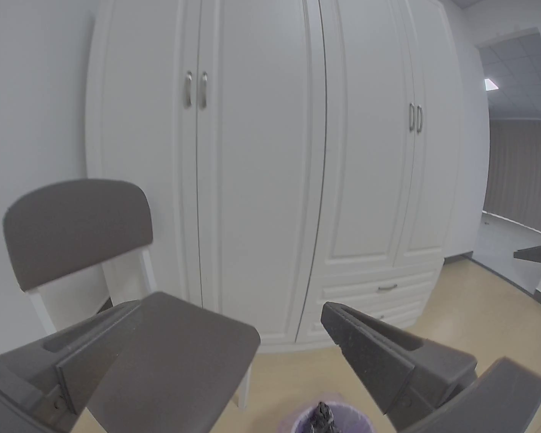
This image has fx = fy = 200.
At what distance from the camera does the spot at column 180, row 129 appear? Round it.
The spot at column 180, row 129 sits about 51 centimetres away.
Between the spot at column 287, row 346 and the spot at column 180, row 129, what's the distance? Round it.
Straight line: 99 centimetres.
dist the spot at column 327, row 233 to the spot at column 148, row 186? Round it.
The distance is about 62 centimetres.
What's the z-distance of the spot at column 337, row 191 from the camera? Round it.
Estimated at 66 centimetres.
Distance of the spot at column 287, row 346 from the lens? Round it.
It's 84 centimetres away.
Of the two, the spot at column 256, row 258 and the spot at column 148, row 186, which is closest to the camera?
That would be the spot at column 148, row 186.
